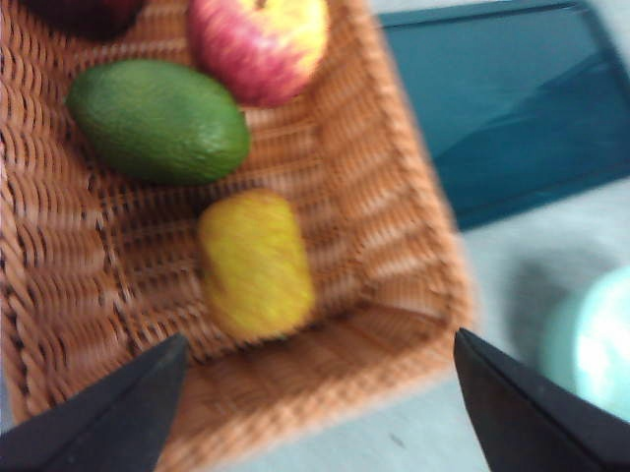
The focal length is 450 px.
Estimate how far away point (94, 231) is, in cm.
22.5
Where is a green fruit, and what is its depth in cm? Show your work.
Location: (158, 121)
Edges: (141, 179), (175, 63)
Apparent span = √((175 - 141)² + (179 - 63)²) = 121 px
True span ≈ 5.6 cm
Depth = focal length · true span / apparent span = 450 · 5.6 / 121 = 20.8 cm
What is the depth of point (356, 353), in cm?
20.7
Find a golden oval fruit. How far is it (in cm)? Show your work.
Location: (256, 264)
Edges: (237, 194), (269, 338)
Apparent span = √((269 - 237)² + (338 - 194)²) = 148 px
True span ≈ 6.7 cm
Depth = focal length · true span / apparent span = 450 · 6.7 / 148 = 20.4 cm
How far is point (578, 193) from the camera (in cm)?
33.1
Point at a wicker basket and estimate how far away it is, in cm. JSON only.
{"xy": [395, 245], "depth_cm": 24.1}
